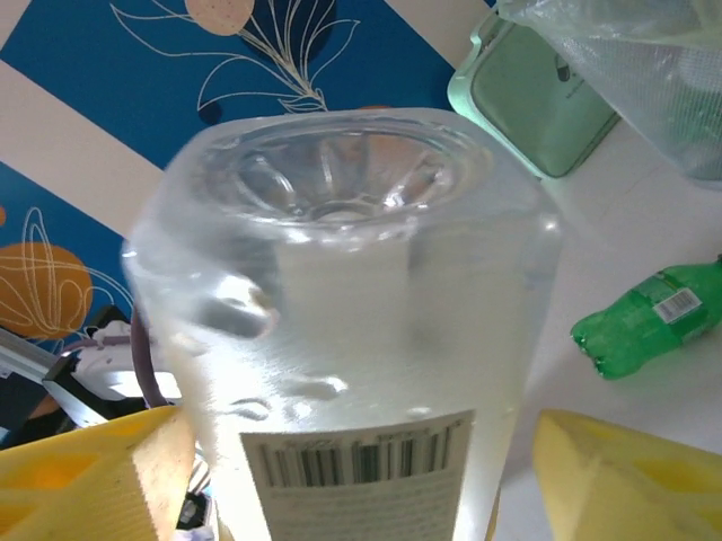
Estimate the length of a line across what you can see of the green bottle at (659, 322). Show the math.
Real size ≈ 6.1 cm
Edges: (638, 284), (675, 349)
Size in pixels = sqrt((675 - 638)^2 + (349 - 284)^2) = 75 px
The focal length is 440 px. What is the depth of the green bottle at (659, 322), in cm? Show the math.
Depth = focal length * real size / size in pixels = 440 * 6.1 / 75 = 35.8 cm
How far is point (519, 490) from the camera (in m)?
0.442
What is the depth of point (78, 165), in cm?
65.0
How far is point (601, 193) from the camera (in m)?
0.599
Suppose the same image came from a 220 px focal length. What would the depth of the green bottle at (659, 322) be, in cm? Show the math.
Depth = focal length * real size / size in pixels = 220 * 6.1 / 75 = 17.9 cm
